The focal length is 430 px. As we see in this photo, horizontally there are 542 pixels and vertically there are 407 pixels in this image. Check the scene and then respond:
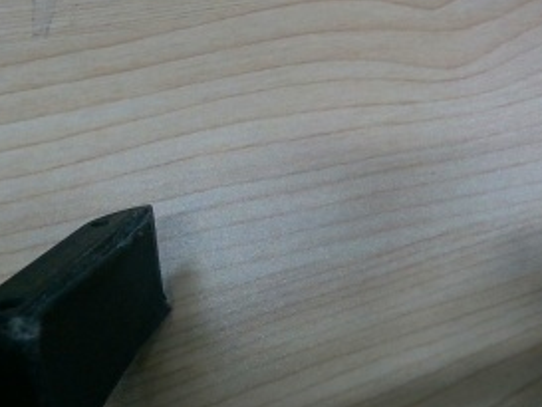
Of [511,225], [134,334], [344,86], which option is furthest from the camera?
[344,86]

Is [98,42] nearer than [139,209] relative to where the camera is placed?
No

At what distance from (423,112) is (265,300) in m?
0.07

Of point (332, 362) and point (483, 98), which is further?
point (483, 98)

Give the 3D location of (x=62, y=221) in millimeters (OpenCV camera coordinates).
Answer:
(-52, 5, 116)

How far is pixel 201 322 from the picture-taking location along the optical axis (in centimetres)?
10.0

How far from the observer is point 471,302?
0.09m

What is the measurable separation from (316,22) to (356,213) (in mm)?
67

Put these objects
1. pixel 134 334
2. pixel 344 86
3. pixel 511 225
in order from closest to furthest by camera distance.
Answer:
1. pixel 134 334
2. pixel 511 225
3. pixel 344 86

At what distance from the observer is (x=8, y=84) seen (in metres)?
0.14

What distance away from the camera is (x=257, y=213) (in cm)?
11.0

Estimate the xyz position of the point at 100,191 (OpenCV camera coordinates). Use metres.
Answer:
(-0.044, -0.003, 0.118)

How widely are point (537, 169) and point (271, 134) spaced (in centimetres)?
7.1

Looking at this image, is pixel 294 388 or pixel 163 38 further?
pixel 163 38

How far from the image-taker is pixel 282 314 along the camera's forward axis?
0.321 ft

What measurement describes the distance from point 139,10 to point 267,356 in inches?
4.60

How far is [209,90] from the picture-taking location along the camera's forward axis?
129 mm

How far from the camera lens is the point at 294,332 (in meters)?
0.10

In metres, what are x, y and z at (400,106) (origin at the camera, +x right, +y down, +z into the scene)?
(0.036, -0.027, 0.119)

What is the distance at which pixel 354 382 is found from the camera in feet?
0.29

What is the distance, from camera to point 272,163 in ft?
0.38

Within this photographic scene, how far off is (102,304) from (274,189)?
53 millimetres
